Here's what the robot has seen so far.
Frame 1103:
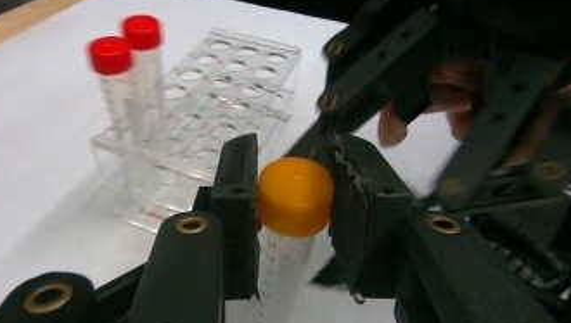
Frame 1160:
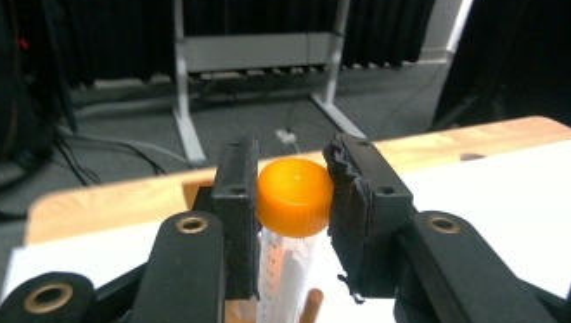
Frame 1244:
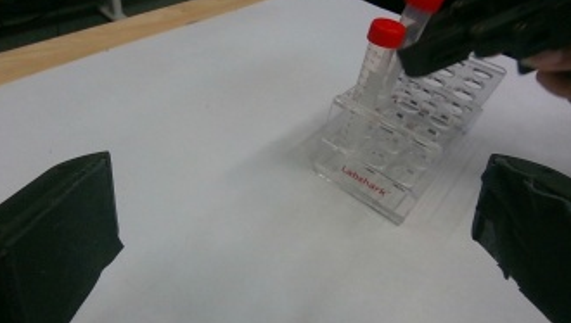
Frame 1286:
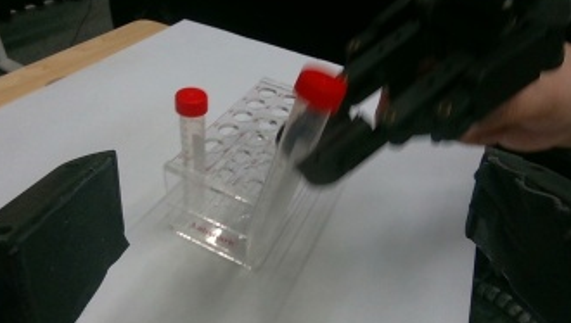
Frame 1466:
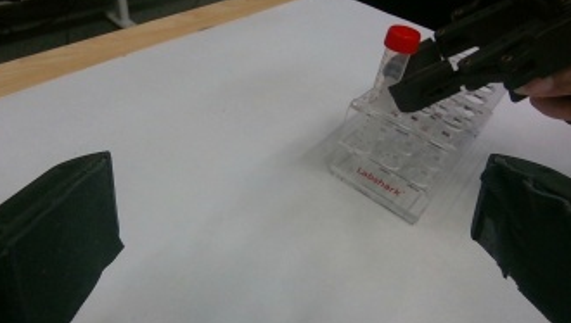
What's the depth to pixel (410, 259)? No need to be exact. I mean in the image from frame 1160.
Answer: Around 73 mm
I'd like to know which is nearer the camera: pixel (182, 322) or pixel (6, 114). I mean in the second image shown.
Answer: Pixel (182, 322)
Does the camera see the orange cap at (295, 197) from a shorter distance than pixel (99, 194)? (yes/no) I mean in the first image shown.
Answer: Yes
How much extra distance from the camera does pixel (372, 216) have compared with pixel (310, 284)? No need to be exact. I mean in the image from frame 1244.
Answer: Around 48 mm
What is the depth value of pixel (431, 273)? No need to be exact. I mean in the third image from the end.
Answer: Around 257 mm
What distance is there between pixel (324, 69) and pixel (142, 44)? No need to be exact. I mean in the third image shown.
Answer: Around 211 mm
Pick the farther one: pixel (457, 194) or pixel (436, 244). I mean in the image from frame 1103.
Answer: Pixel (457, 194)
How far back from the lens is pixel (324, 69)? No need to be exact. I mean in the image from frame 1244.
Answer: Around 434 mm
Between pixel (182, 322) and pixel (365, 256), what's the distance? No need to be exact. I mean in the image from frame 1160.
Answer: Around 42 mm
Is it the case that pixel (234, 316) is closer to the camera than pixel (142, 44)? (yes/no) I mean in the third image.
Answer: Yes
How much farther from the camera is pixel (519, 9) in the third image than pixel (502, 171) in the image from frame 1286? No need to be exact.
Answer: 139 mm
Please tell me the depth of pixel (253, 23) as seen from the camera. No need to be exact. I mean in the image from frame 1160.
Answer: Around 1873 mm
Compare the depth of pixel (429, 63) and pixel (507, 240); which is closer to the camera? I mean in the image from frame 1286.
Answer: Pixel (507, 240)
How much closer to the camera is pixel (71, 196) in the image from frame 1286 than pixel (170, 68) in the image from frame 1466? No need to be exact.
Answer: 335 mm
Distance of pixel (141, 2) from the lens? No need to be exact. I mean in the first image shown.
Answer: Around 497 mm
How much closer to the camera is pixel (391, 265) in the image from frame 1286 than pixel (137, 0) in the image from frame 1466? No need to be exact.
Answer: 1676 mm
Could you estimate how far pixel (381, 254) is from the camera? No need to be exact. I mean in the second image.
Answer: Around 79 mm
